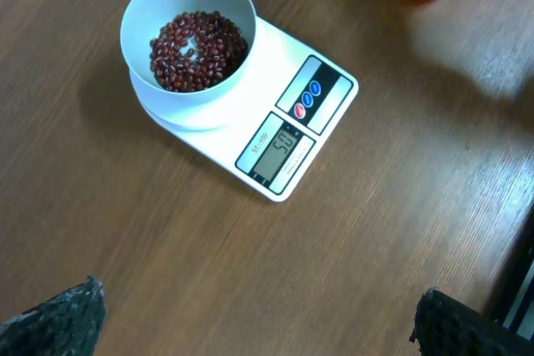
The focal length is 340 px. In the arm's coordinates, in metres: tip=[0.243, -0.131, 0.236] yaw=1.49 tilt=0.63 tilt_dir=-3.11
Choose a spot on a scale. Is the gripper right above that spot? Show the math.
Scale: at (268, 123)
Where the gripper would land: (283, 261)
Offset right in the picture ≈ -0.015 m
Offset up in the picture ≈ 0.136 m
Picture right, in the arm's axes = (cos(yaw), sin(yaw)) = (cos(1.49), sin(1.49)) = (0.081, 0.997)
Picture up, in the arm's axes = (-sin(yaw), cos(yaw)) = (-0.997, 0.081)
Move = offset right * picture right + offset up * picture up = -0.015 * (0.081, 0.997) + 0.136 * (-0.997, 0.081) = (-0.137, -0.004) m
Goal = tip + move = (0.243, -0.131) + (-0.137, -0.004) = (0.106, -0.135) m
Distance to move = sqrt((-0.137)^2 + (-0.004)^2) = 0.137 m
Lined up (within 0.02 m)? 0.137 >= 0.02, so no
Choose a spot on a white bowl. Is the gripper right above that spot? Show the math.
White bowl: at (135, 34)
Where the gripper would land: (283, 261)
Offset right in the picture ≈ -0.134 m
Offset up in the picture ≈ 0.205 m
Picture right, in the arm's axes = (cos(yaw), sin(yaw)) = (cos(1.49), sin(1.49)) = (0.081, 0.997)
Picture up, in the arm's axes = (-sin(yaw), cos(yaw)) = (-0.997, 0.081)
Move = offset right * picture right + offset up * picture up = -0.134 * (0.081, 0.997) + 0.205 * (-0.997, 0.081) = (-0.215, -0.117) m
Goal = tip + move = (0.243, -0.131) + (-0.215, -0.117) = (0.028, -0.248) m
Distance to move = sqrt((-0.215)^2 + (-0.117)^2) = 0.245 m
Lined up (within 0.02 m)? 0.245 >= 0.02, so no
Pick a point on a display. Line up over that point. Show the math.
Display: at (284, 141)
Where the gripper would land: (283, 261)
Offset right in the picture ≈ 0.000 m
Offset up in the picture ≈ 0.119 m
Picture right, in the arm's axes = (cos(yaw), sin(yaw)) = (cos(1.49), sin(1.49)) = (0.081, 0.997)
Picture up, in the arm's axes = (-sin(yaw), cos(yaw)) = (-0.997, 0.081)
Move = offset right * picture right + offset up * picture up = 0.000 * (0.081, 0.997) + 0.119 * (-0.997, 0.081) = (-0.119, 0.010) m
Goal = tip + move = (0.243, -0.131) + (-0.119, 0.010) = (0.124, -0.121) m
Distance to move = sqrt((-0.119)^2 + 0.010^2) = 0.119 m
Lined up before the move (within 0.02 m)? 0.119 >= 0.02, so no
